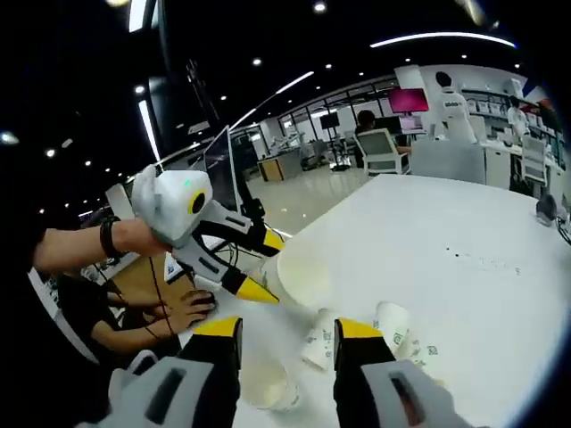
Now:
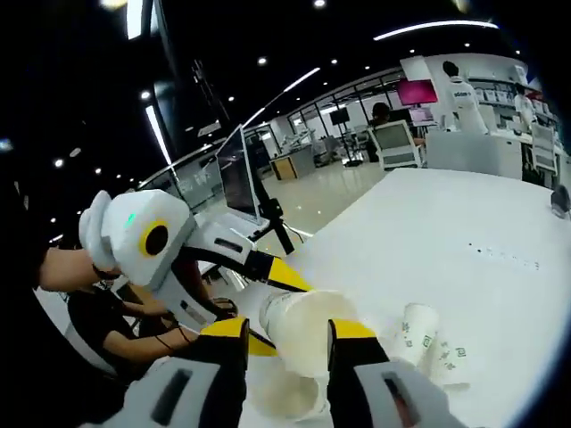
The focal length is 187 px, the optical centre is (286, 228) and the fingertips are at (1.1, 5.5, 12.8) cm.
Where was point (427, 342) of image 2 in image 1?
[398, 340]
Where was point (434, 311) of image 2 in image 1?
[405, 310]
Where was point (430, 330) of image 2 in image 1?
[401, 328]
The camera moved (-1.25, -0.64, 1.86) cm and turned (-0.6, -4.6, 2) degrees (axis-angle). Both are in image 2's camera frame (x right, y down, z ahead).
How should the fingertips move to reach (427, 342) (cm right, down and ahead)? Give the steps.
Match in image 1: (398, 340)
Lens distortion: too large to triangulate
Estimated depth: about 16.2 cm
Right of the camera: about 19.0 cm
Down from the camera: about 15.4 cm
Offset = (right, down, depth) - fingertips = (19.0, 15.4, 16.2) - (1.1, 5.5, 12.8) = (17.9, 9.9, 3.4) cm
Would the fingertips close on that exact spot? no
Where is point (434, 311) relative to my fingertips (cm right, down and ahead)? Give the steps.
Match in image 1: (405, 310)
Lens distortion: too large to triangulate
Estimated depth: about 18.4 cm
Right of the camera: about 20.8 cm
Down from the camera: about 11.8 cm
Offset = (right, down, depth) - fingertips = (20.8, 11.8, 18.4) - (1.1, 5.5, 12.8) = (19.7, 6.3, 5.6) cm
Would the fingertips close on that exact spot? no
